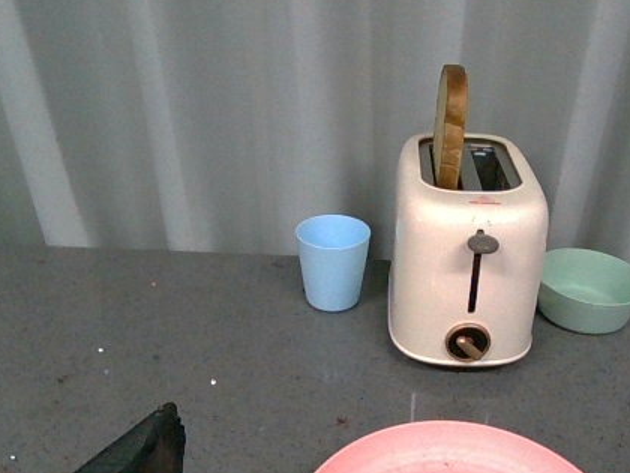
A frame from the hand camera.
Operator: Relative to my fingertips, how far to the side is the toaster? Say it as you would aloud.
Robot: seven centimetres to the right
Operator: If we only count the gripper's forward direction, how far is the toaster from the fingertips? Say it as you would aloud.
Robot: thirty-six centimetres
